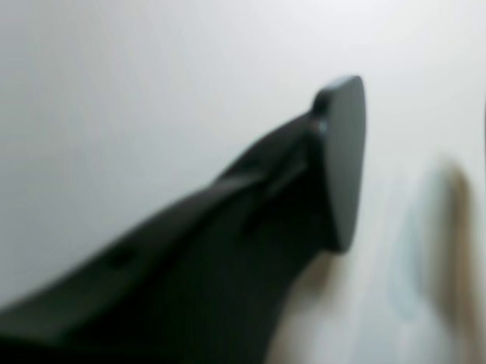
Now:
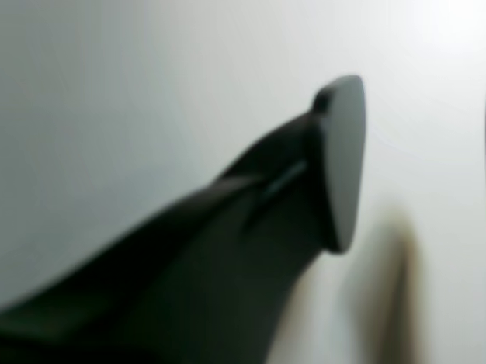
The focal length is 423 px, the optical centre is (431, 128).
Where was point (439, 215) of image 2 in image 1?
[178, 173]
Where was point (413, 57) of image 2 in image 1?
out of view
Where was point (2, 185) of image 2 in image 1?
out of view
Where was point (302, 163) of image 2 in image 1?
on the gripper
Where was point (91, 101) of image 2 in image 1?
out of view
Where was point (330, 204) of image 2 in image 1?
on the gripper
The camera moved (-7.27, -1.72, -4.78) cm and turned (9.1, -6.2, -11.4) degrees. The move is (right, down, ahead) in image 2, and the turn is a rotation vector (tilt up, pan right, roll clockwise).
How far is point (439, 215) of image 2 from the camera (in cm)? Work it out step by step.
In image 1: (178, 173)
Lens distortion: small
Corrected for the turn = (178, 173) rotated by (-9.1, 6.2, 11.4) degrees = (222, 192)
Disparity in x = 222 - 439 = -217 px
Pixels from centre = 222 - 431 = -209 px
Depth = (focal length * move right - pixels from centre * move ahead) / disparity = (423 * (-7.27) - (-209) * (-4.78)) / (-217) = (-3075.21 - 999.02) / (-217) = -4074.23 / (-217) = 18.8 cm
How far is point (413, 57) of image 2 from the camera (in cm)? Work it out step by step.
In image 1: out of view, so can't triangulate
Depth by eye ≈ 19.6 cm
